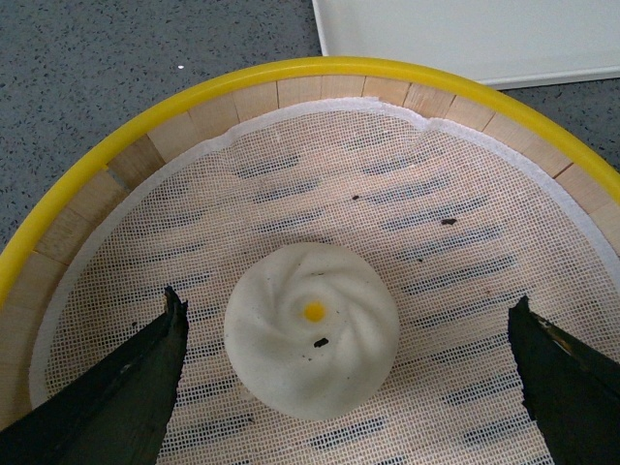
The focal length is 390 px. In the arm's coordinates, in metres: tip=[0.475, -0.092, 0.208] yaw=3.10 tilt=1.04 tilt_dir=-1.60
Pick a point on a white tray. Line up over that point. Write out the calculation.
White tray: pixel (505, 44)
Going straight down, the gripper lands at: (340, 331)
Gap right in the picture ≈ 0.106 m
Gap up in the picture ≈ 0.185 m
Picture right, in the arm's axes = (cos(yaw), sin(yaw)) = (cos(3.10), sin(3.10)) = (-0.999, 0.042)
Picture up, in the arm's axes = (-sin(yaw), cos(yaw)) = (-0.042, -0.999)
Move = gap right * picture right + gap up * picture up = 0.106 * (-0.999, 0.042) + 0.185 * (-0.042, -0.999) = (-0.114, -0.180) m
Goal = tip + move = (0.475, -0.092) + (-0.114, -0.180) = (0.361, -0.272) m
Distance to move = sqrt((-0.114)^2 + (-0.180)^2) = 0.213 m
Already lined up (within 0.02 m)? 0.213 >= 0.02, so no
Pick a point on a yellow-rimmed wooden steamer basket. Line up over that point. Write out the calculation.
Yellow-rimmed wooden steamer basket: pixel (577, 181)
Going straight down, the gripper lands at: (340, 331)
Gap right in the picture ≈ 0.087 m
Gap up in the picture ≈ 0.055 m
Picture right, in the arm's axes = (cos(yaw), sin(yaw)) = (cos(3.10), sin(3.10)) = (-0.999, 0.042)
Picture up, in the arm's axes = (-sin(yaw), cos(yaw)) = (-0.042, -0.999)
Move = gap right * picture right + gap up * picture up = 0.087 * (-0.999, 0.042) + 0.055 * (-0.042, -0.999) = (-0.089, -0.051) m
Goal = tip + move = (0.475, -0.092) + (-0.089, -0.051) = (0.386, -0.143) m
Distance to move = sqrt((-0.089)^2 + (-0.051)^2) = 0.103 m
Already lined up (within 0.02 m)? 0.103 >= 0.02, so no
